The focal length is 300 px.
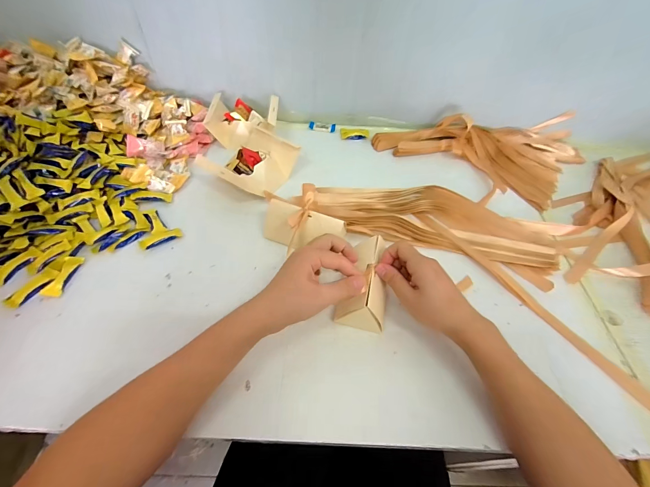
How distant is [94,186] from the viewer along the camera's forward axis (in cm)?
52.9

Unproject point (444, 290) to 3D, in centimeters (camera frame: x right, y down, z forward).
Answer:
(15.2, 6.0, 38.8)

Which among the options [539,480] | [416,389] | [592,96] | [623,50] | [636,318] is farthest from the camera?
[592,96]

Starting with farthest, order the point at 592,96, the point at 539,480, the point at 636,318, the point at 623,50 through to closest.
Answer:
the point at 592,96
the point at 623,50
the point at 636,318
the point at 539,480

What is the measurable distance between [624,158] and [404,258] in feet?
2.566

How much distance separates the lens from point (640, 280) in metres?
0.519

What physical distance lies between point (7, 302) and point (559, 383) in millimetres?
756

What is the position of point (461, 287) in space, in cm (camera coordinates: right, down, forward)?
(22.7, 7.2, 50.5)

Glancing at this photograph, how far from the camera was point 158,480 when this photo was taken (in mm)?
851

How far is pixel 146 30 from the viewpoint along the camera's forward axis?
2.111 ft

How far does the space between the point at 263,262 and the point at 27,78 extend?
654 mm

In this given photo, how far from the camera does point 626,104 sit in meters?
0.954

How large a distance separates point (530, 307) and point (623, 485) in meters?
0.240

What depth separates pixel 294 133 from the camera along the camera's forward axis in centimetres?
73.5

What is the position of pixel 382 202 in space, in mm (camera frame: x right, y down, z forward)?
(114, -82, 607)

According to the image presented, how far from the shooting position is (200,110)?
0.709 meters

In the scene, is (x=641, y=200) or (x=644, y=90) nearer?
(x=641, y=200)

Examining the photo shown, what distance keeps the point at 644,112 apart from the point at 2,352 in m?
1.590

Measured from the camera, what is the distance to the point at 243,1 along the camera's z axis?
2.006 ft

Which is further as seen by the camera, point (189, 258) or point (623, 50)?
point (623, 50)

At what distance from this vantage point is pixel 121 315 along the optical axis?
1.386 ft

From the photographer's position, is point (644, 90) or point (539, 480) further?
point (644, 90)

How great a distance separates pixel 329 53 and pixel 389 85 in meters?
0.156
